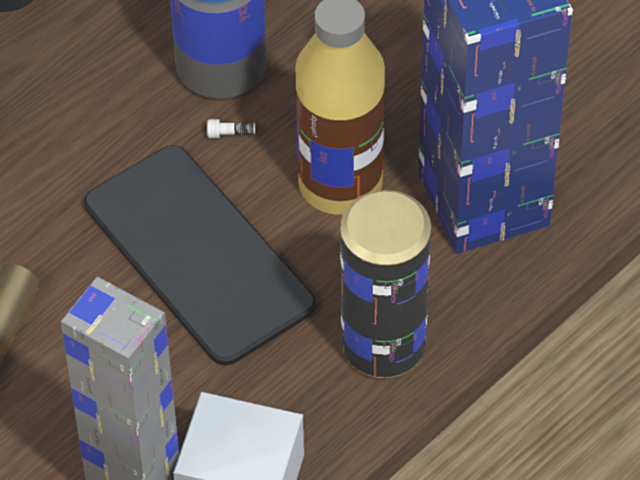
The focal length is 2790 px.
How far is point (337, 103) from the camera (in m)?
1.706
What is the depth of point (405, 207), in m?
1.643
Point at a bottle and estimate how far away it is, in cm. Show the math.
Position in the image: (339, 109)
Endpoints: (297, 107), (383, 107)
Apparent size = 383 - 297 = 86 px
Physical size ≈ 5.3 cm
Depth = focal length * physical size / apparent size = 2790 * 5.3 / 86 = 171.9 cm
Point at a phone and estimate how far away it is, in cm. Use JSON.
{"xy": [199, 254], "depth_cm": 177.7}
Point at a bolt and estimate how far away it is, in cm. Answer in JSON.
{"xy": [227, 128], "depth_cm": 183.2}
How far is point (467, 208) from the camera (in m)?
1.746
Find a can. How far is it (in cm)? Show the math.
Position in the image: (384, 283)
Endpoints: (341, 284), (428, 284)
Apparent size = 428 - 341 = 87 px
Physical size ≈ 5.2 cm
Depth = focal length * physical size / apparent size = 2790 * 5.2 / 87 = 166.8 cm
